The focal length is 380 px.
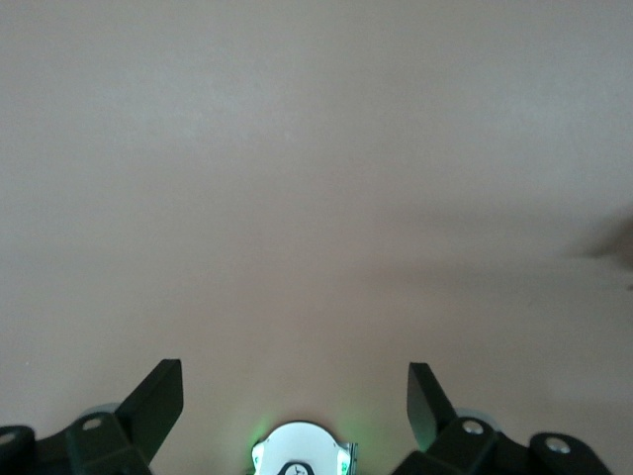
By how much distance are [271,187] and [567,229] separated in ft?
1.555

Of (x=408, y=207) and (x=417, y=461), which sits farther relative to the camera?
(x=408, y=207)

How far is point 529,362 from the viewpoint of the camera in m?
0.653

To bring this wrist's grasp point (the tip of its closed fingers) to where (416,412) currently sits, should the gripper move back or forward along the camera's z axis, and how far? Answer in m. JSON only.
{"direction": "back", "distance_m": 0.029}

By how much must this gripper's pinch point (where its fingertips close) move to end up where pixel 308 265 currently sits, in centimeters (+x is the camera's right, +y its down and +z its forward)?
(-0.8, -2.3, 46.9)

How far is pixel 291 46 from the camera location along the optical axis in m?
0.565

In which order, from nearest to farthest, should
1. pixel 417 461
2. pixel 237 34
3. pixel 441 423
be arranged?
pixel 417 461
pixel 441 423
pixel 237 34

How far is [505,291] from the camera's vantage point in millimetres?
628

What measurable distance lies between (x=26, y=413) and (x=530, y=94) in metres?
1.042

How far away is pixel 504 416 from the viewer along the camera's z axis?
26.60 inches

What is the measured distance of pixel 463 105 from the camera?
22.49 inches

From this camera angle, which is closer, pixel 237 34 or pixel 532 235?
pixel 237 34

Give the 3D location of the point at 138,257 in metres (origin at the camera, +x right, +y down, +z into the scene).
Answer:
(-0.306, 0.027, 0.647)

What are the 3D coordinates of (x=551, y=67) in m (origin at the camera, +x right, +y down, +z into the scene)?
(0.339, -0.254, 0.555)

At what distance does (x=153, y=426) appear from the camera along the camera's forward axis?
0.127m

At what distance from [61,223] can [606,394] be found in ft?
3.205

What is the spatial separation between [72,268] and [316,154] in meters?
0.462

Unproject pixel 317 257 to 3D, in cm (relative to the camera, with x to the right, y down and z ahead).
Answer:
(-0.2, 2.6, 63.0)

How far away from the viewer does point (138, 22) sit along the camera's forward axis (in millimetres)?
570

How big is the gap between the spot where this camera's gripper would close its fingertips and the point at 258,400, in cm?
58.4

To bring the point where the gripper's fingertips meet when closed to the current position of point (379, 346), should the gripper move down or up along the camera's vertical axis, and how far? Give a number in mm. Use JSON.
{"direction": "down", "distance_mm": 118}

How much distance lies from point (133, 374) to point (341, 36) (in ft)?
2.211

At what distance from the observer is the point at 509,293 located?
0.629m

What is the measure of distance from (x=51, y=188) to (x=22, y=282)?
0.182 meters

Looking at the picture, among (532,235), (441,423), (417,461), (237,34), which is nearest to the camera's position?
(417,461)

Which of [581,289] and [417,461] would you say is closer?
[417,461]

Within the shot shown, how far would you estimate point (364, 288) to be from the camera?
0.638m
